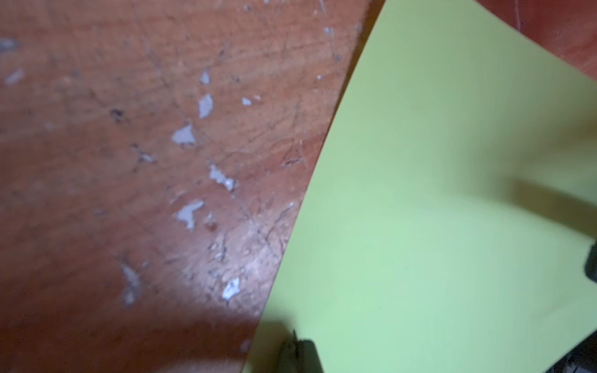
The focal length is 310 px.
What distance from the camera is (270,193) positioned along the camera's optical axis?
8.6 centimetres

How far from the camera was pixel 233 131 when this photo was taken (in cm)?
7.8

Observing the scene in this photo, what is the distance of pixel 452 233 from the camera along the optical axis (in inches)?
4.65

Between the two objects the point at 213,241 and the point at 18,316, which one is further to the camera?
the point at 213,241

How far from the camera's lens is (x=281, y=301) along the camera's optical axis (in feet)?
0.30

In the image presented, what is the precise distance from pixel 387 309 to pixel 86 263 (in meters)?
0.10

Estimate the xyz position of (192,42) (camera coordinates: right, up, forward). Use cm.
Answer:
(-2.4, 3.1, 6.9)

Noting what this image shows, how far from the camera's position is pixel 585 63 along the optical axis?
0.31m

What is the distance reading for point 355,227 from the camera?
0.10 metres

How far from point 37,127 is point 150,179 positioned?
0.02 m

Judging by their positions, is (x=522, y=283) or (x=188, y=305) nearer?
(x=188, y=305)

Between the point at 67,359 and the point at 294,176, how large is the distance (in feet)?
0.21

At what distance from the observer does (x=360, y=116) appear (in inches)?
4.04

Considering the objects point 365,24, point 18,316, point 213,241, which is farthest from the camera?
point 365,24

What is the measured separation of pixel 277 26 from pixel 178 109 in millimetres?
35

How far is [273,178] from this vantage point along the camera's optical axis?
86 mm

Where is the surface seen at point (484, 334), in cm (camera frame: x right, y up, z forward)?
(9.0, -6.7, 15.3)

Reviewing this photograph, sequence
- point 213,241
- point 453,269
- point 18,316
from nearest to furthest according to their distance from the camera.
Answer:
point 18,316, point 213,241, point 453,269

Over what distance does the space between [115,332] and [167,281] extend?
0.044 feet

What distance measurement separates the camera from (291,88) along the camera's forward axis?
8.7 centimetres

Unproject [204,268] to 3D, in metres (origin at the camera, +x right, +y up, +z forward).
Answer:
(-0.023, -0.019, 0.076)

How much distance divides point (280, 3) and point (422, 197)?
7.6cm

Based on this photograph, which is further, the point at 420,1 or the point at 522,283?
the point at 522,283
